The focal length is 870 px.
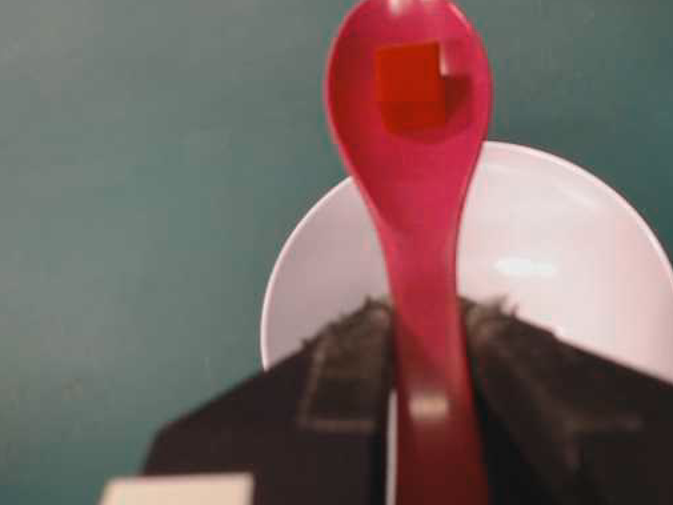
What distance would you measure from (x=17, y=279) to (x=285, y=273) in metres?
0.16

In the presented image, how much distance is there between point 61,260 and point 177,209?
0.06m

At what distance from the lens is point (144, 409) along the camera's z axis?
0.38 metres

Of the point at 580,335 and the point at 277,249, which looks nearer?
the point at 580,335

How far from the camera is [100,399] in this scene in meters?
0.39

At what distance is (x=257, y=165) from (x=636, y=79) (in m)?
0.19

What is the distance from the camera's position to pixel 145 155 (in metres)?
0.45

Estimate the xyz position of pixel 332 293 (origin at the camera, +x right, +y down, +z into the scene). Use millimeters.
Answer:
(-2, 17, 355)

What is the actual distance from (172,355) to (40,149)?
14.3 cm

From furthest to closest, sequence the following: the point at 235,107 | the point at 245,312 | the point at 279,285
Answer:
the point at 235,107
the point at 245,312
the point at 279,285

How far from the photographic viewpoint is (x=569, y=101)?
420 millimetres

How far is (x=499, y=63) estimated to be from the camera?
1.432ft

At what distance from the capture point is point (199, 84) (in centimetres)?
46.0

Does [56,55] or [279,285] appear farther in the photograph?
[56,55]

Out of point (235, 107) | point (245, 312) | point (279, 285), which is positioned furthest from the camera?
point (235, 107)

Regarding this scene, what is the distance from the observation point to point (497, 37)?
1.460 feet

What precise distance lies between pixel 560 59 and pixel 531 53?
0.01 meters

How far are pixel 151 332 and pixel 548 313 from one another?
17.8 cm

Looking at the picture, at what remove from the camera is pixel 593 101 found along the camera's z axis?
418 millimetres

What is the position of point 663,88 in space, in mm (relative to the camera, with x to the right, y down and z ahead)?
(157, -79, 416)

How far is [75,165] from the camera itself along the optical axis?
449 millimetres

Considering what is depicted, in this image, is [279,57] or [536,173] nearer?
[536,173]

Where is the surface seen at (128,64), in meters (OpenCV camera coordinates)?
(-0.112, -0.101, 0.474)
